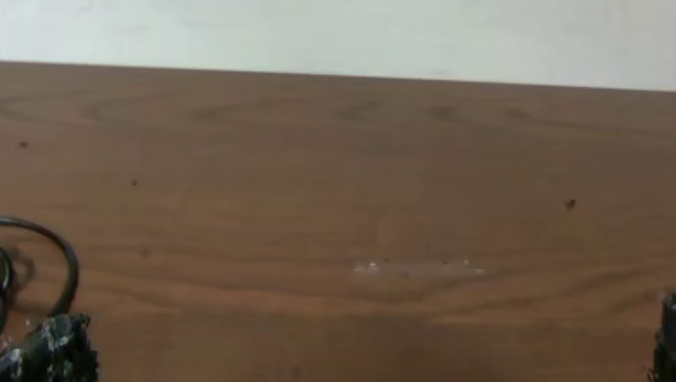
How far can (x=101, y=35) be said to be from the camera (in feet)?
1.920

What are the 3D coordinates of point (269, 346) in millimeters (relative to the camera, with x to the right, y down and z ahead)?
(-36, 82, 305)

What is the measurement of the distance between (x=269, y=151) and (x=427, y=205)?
0.464 ft

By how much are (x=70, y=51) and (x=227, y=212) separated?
0.328 metres

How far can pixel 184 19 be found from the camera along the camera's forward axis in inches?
22.54

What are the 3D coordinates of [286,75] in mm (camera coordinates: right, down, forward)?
(-54, -123, 598)

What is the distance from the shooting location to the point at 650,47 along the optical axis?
564mm

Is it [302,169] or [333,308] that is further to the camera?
[302,169]

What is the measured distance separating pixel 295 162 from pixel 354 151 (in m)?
0.051

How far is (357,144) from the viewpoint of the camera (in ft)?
1.571

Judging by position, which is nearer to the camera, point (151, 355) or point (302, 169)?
point (151, 355)

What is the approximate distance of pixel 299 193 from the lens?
419mm

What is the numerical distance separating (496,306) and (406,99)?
277mm

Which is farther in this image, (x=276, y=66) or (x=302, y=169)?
(x=276, y=66)

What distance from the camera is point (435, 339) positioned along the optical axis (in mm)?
310

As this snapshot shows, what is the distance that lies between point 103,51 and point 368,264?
406 mm

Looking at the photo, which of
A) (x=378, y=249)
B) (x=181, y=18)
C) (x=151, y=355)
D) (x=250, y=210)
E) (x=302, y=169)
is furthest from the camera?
(x=181, y=18)

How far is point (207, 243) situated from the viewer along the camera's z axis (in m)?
0.372

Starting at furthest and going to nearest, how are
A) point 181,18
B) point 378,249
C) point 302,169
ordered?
point 181,18
point 302,169
point 378,249

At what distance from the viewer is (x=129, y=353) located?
300 mm

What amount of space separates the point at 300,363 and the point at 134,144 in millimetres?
264

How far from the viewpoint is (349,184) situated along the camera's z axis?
1.407 ft

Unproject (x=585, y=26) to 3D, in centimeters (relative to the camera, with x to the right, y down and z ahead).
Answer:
(25.3, -16.8, 55.5)
